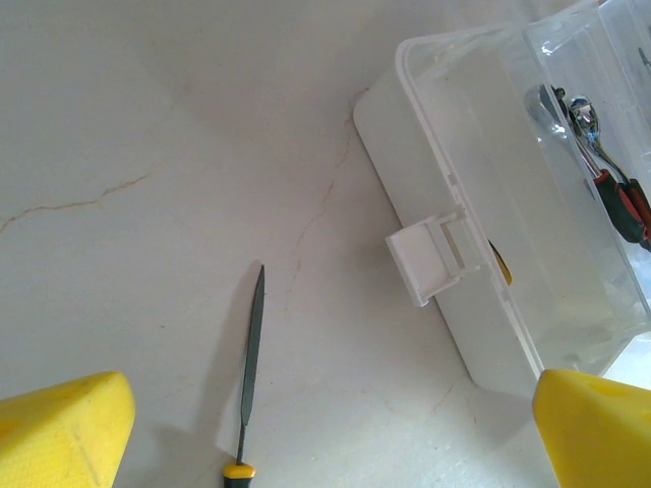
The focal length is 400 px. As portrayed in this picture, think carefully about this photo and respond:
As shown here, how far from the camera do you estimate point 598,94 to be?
31.2cm

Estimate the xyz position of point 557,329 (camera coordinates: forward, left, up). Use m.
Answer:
(0.362, -0.212, -0.079)

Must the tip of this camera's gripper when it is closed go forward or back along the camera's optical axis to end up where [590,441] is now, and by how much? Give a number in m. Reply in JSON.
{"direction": "back", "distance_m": 0.018}

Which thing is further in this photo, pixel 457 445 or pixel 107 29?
pixel 457 445

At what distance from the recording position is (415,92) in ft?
0.800

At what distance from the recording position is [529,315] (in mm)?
354

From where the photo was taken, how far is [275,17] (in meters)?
0.292

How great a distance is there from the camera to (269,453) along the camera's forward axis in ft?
0.763

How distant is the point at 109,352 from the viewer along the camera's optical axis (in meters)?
0.205

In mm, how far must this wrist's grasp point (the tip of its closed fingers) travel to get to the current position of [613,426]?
54

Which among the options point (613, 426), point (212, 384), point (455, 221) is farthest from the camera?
point (455, 221)

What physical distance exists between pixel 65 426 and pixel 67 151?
0.188 metres

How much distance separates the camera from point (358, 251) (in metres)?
0.287

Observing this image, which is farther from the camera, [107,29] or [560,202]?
[560,202]

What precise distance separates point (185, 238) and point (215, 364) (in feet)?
0.246

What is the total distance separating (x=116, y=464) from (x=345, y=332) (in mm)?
191

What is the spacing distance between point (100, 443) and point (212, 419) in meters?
0.151

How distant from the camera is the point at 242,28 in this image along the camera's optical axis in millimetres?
278

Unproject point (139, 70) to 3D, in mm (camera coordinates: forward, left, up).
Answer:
(240, 113, 105)

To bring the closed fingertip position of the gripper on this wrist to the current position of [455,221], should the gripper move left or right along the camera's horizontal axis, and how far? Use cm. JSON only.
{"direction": "right", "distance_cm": 7.9}

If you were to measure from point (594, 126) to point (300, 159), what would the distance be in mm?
227

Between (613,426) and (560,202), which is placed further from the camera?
(560,202)

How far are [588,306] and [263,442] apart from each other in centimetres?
28.7

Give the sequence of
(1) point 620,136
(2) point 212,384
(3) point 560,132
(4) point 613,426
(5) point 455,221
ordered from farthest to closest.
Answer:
(1) point 620,136 → (3) point 560,132 → (5) point 455,221 → (2) point 212,384 → (4) point 613,426

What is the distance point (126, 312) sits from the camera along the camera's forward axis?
21.2 centimetres

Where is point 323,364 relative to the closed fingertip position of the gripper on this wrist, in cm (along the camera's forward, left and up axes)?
(16.5, 0.3, -4.3)

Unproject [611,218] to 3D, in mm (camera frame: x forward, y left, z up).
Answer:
(298, -215, 19)
